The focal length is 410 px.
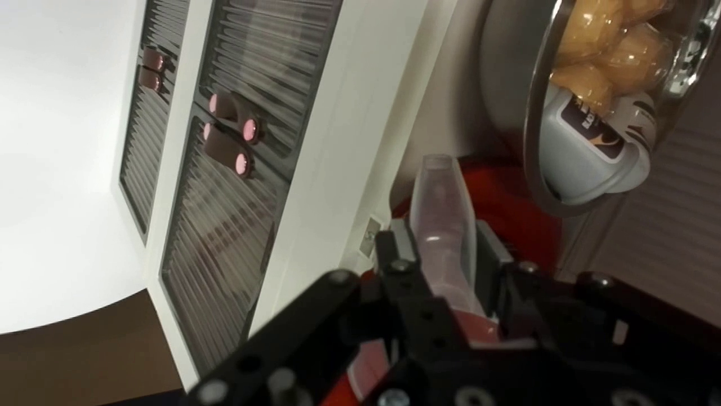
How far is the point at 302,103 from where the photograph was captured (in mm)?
251

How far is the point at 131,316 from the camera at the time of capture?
4.394ft

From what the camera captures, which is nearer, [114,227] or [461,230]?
[461,230]

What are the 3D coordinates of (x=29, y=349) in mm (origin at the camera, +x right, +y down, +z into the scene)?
(-899, 390, 1116)

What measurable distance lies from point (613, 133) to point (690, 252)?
0.660 feet

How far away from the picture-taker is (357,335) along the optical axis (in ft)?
0.391

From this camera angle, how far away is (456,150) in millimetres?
273

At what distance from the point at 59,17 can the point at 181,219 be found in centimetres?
35.7

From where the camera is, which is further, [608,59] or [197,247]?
[197,247]

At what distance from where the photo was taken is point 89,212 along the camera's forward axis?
668 mm

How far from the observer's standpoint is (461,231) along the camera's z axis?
0.167 metres

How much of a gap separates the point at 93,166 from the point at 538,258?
2.130ft

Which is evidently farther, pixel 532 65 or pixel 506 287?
pixel 532 65

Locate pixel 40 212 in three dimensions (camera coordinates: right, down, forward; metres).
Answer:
(-0.489, 0.012, 0.628)

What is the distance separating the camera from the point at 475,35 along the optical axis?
9.55 inches

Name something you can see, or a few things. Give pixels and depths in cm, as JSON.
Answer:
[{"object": "metal bowl", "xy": [507, 73], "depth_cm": 21.3}]

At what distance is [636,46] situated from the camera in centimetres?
24.9

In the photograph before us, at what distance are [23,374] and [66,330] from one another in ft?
0.561
